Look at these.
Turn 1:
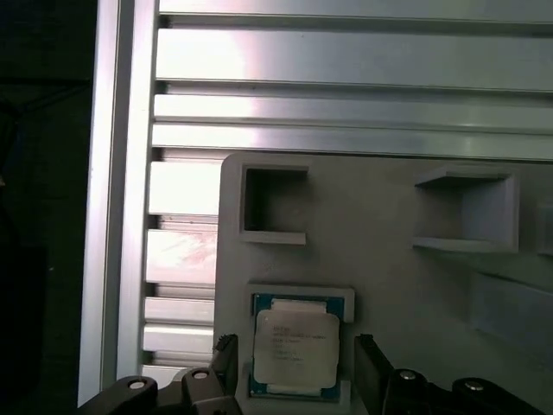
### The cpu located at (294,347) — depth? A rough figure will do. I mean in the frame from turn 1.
7 inches or so.

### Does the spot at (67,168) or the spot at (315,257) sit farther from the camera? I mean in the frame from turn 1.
The spot at (67,168).

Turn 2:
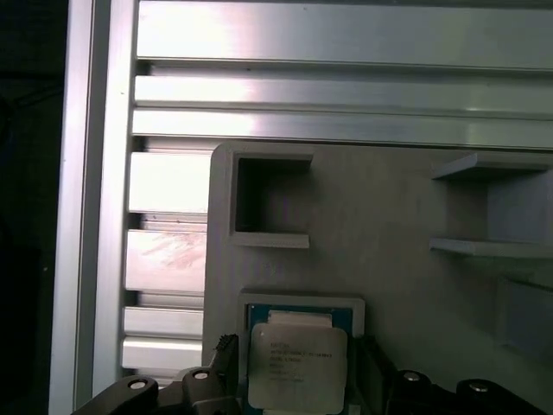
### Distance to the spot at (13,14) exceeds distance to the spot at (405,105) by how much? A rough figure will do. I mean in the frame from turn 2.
The gap is 33 inches.

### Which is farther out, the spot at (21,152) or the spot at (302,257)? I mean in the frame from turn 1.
The spot at (21,152) is further.

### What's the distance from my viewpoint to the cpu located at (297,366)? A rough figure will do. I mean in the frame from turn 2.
Maybe 6 inches.

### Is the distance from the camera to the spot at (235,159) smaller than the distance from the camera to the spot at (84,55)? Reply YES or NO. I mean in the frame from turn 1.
YES

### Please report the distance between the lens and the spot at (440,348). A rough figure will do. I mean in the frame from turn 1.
7 inches.

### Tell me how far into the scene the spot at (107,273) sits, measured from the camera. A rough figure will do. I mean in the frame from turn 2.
I'd estimate 7 inches.

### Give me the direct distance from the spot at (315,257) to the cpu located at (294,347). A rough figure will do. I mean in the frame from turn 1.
~2 inches

